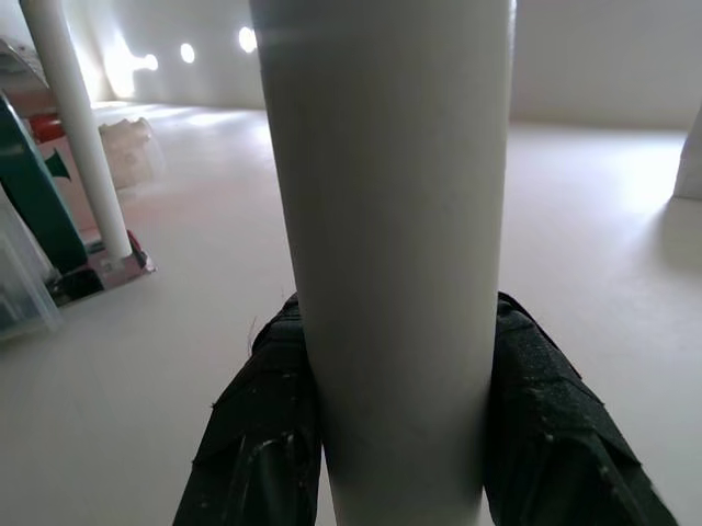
<question>Checking: how far is pixel [341, 505] from my camera right now? No need to be exact. Write numbers in words.</question>
<answer>Eight centimetres</answer>
<question>How far from pixel [504, 472] is pixel [330, 368]? No need to be exact. Write numbers in words.</question>
<answer>Three centimetres</answer>
<question>What distance separates pixel [330, 368] from the camera? No need to be exact. Write numbers in words.</question>
<answer>Seven centimetres</answer>
